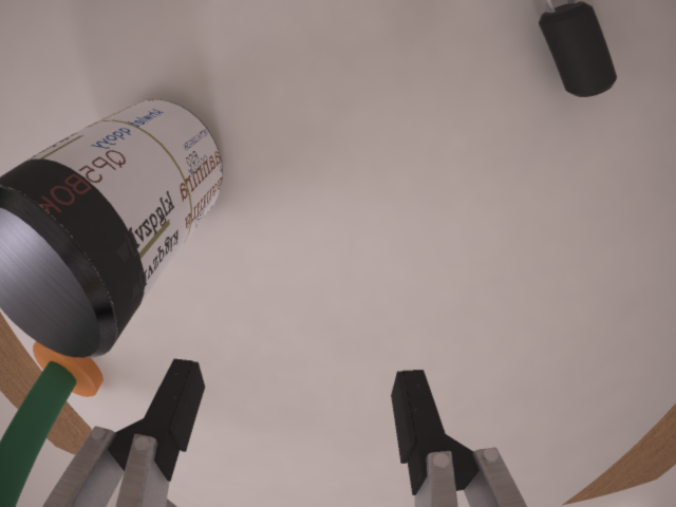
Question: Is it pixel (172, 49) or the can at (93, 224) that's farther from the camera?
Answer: Pixel (172, 49) is deeper.

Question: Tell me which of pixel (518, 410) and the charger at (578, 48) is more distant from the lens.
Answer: Pixel (518, 410) sits farther back.

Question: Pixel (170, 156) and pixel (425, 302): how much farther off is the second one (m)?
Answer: 0.088m more distance.

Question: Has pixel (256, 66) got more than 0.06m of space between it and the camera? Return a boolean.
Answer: True

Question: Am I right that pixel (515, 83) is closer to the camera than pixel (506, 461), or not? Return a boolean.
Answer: True

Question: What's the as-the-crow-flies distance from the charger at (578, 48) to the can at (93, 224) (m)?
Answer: roughly 0.185m

